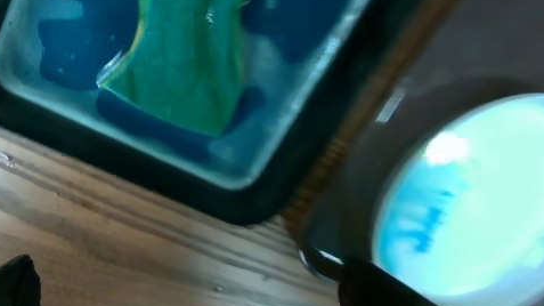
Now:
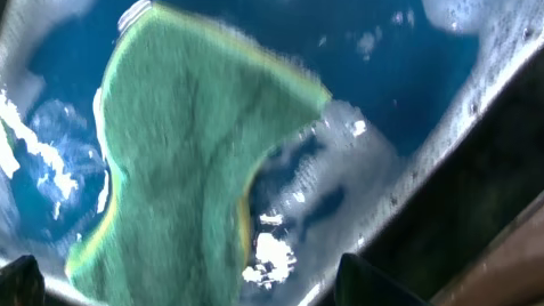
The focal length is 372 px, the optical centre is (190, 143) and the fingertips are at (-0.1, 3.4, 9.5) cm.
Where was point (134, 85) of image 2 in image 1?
out of view
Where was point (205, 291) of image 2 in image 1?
[215, 87]
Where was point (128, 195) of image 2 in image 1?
[155, 5]
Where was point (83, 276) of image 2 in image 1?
[119, 79]
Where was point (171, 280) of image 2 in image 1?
[190, 71]
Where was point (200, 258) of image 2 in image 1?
[210, 59]
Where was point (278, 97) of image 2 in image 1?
out of view
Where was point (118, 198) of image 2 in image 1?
[146, 9]
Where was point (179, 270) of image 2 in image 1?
[197, 60]
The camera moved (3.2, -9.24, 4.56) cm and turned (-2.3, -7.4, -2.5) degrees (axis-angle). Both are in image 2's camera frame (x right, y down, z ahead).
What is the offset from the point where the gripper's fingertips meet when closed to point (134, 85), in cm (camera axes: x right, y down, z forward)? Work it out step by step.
In image 1: out of view, so can't triangulate
Estimated depth ≈ 10.9 cm
Right of the camera = (x - centre x) * depth / focal length = (134 - 190) * 10.9 / 372 = -1.6 cm
Down from the camera = (y - centre y) * depth / focal length = (85 - 143) * 10.9 / 372 = -1.7 cm
From the fingertips = (right, down, depth) - fingertips = (-1.6, -1.7, 10.9) - (-0.1, 3.4, 9.5) = (-1.5, -5.1, 1.4) cm
Between the fingers? no
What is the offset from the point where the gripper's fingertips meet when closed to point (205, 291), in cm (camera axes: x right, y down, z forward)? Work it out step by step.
In image 1: (215, 87)
Lens distortion: small
With the camera's turn undone = (215, 87) rotated by (2.3, 7.4, 2.5) degrees = (267, 73)
Shift in y = 73 - 291 = -218 px
Pixels from centre = 73 - 143 = -70 px
Depth = (focal length * move down - pixels from centre * move ahead) / shift = (372 * (-9.24) - (-70) * 4.56) / (-218) = (-3437.28 - (-319.2)) / (-218) = -3118.08 / (-218) = 14.3 cm
Right of the camera = (x - centre x) * depth / focal length = (205 - 190) * 14.3 / 372 = 0.6 cm
Down from the camera = (y - centre y) * depth / focal length = (291 - 143) * 14.3 / 372 = 5.7 cm
From the fingertips = (right, down, depth) - fingertips = (0.6, 5.7, 14.3) - (-0.1, 3.4, 9.5) = (0.7, 2.3, 4.8) cm
Between the fingers? no
